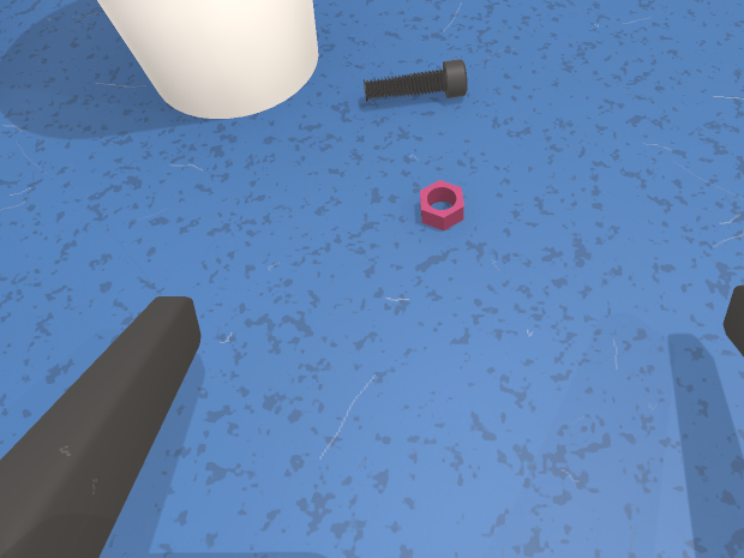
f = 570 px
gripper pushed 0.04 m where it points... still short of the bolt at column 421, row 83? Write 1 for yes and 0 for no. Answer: 1
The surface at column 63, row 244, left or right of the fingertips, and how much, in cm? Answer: left 9.1 cm
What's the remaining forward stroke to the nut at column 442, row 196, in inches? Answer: around 1.7 in
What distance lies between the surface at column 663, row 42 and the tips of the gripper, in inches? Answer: around 4.5 in
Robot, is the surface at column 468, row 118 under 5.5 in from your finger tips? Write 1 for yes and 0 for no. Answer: 1
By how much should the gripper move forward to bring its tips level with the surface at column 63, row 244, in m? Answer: around 0.039 m
